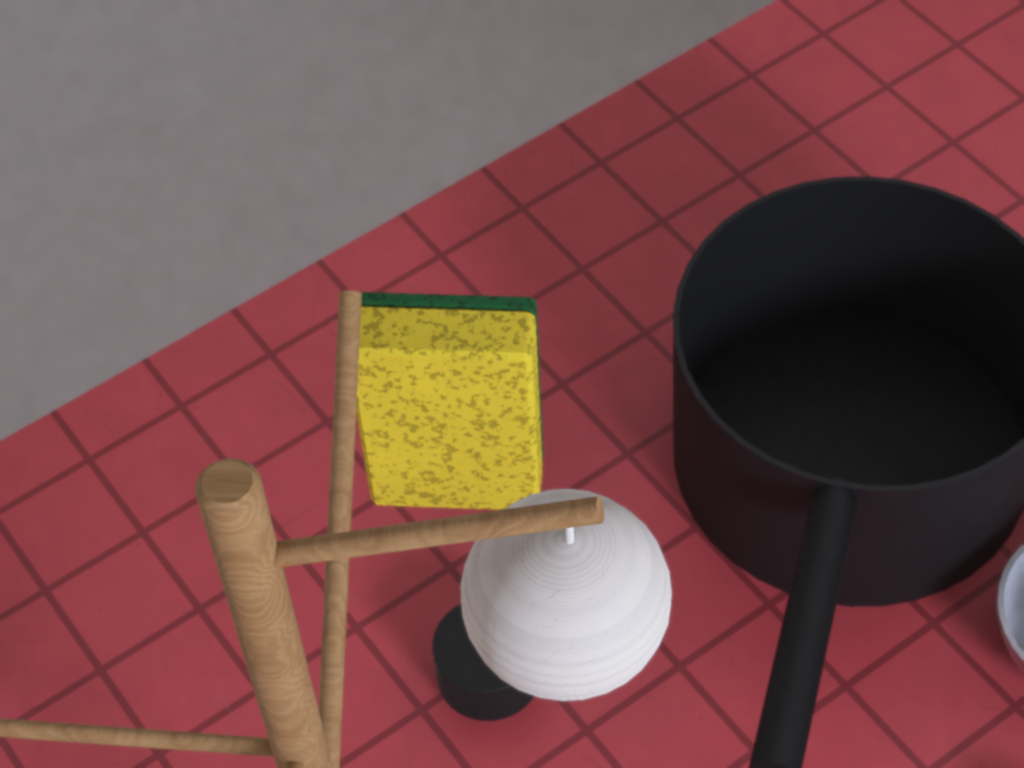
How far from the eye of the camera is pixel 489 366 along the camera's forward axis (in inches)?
29.08

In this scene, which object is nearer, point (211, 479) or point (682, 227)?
point (211, 479)

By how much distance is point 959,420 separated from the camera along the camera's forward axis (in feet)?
3.714

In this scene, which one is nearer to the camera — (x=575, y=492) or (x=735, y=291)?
(x=575, y=492)

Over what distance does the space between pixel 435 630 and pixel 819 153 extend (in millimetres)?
414

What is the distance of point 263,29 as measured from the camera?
258.6 centimetres

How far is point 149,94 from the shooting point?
8.288 feet

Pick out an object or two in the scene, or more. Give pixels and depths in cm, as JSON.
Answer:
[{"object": "ball", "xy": [568, 603], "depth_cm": 52.5}]

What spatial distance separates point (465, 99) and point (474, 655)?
155.2 centimetres

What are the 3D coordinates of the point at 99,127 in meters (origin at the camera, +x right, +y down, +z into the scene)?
(-0.501, -0.312, 2.497)

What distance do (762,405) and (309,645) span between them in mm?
284

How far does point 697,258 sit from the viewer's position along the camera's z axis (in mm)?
1064

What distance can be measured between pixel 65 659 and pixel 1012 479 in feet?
1.615

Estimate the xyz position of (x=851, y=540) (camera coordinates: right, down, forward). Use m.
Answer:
(0.168, 0.077, 1.016)

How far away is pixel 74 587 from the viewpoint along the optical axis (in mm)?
1096

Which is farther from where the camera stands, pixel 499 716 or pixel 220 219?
pixel 220 219

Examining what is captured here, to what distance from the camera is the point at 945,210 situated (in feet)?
3.577

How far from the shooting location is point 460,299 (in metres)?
0.749
